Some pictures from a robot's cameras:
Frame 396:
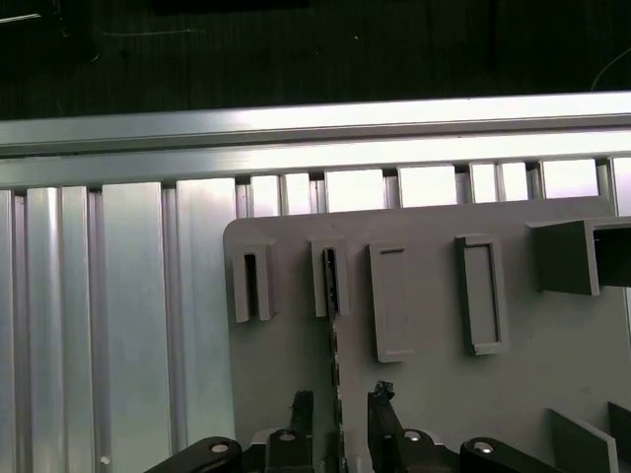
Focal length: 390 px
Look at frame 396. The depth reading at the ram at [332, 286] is 18 centimetres.
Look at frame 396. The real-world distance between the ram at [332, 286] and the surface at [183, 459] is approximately 10 centimetres.
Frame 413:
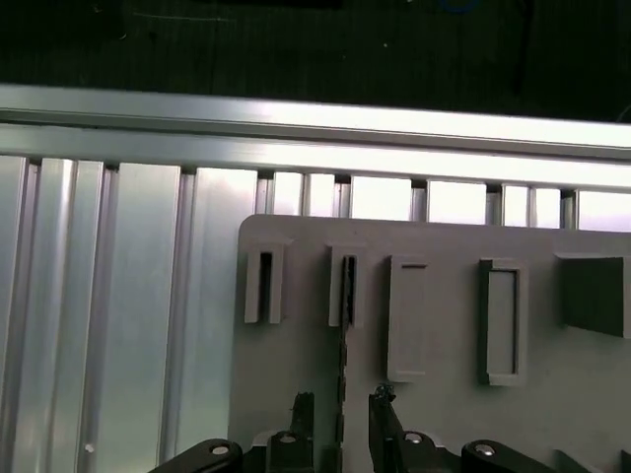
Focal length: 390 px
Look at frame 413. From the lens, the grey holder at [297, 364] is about 19 centimetres away.
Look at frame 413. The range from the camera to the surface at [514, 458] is 10 centimetres.
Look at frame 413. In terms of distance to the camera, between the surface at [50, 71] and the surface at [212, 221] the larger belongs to the surface at [50, 71].
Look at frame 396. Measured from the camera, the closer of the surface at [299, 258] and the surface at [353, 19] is the surface at [299, 258].
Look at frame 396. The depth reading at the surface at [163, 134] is 21 centimetres.
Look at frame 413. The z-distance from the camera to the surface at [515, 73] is 105 centimetres.
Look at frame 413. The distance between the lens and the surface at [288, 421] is 19 centimetres.
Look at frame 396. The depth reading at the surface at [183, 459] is 10 centimetres.
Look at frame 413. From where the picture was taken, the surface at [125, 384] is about 19 centimetres away.
